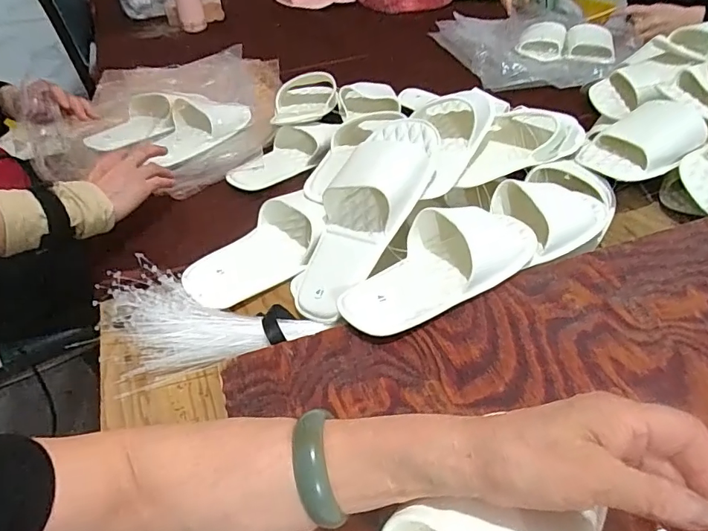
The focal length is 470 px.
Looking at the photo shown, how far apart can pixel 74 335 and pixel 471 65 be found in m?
0.92

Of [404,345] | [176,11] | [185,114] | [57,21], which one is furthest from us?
[57,21]

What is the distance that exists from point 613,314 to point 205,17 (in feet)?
4.50

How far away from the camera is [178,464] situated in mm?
278

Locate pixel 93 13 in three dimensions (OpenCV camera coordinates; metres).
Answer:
(-0.785, -0.761, 1.422)

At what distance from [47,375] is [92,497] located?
0.54 meters

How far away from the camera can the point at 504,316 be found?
0.43 meters

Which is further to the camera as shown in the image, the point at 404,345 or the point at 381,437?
the point at 404,345

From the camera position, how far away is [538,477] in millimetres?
222

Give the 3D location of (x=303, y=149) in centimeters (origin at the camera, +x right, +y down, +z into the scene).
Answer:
(-8.2, -18.9, 77.1)

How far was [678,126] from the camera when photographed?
0.61 m

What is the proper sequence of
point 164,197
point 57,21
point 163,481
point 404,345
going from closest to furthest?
point 163,481, point 404,345, point 164,197, point 57,21

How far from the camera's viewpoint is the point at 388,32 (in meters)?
1.32

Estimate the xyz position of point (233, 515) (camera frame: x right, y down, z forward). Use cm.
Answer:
(-6.9, 14.4, 27.1)

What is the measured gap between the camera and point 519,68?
943 mm

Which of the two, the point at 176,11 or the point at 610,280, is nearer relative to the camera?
the point at 610,280

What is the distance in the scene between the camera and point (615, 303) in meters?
0.44

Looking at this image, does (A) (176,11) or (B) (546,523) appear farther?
(A) (176,11)

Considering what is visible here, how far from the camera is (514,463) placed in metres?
0.23

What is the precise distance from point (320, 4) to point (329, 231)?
1211 millimetres

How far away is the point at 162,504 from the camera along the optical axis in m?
0.28

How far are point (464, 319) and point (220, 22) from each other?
4.226ft

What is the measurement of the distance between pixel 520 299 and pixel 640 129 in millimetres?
358
